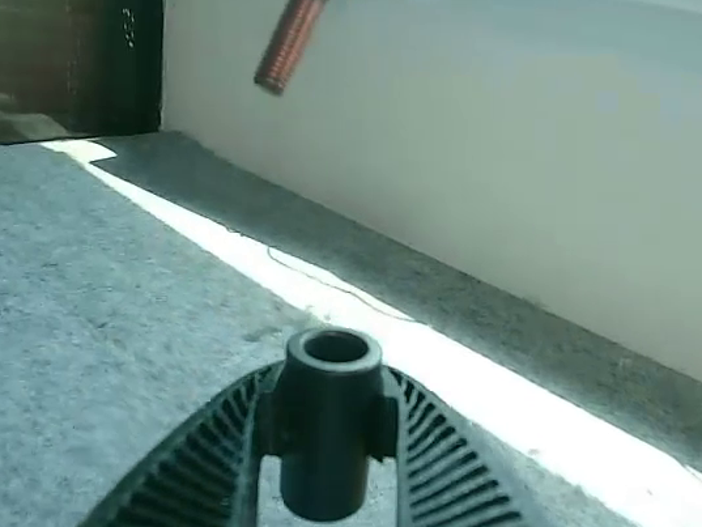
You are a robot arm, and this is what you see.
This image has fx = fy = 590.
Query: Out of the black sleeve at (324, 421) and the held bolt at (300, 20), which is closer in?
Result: black sleeve
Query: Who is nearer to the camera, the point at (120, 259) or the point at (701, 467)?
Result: point at (701, 467)
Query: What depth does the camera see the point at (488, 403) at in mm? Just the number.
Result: 375
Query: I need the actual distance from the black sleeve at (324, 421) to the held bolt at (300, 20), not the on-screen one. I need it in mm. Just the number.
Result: 99
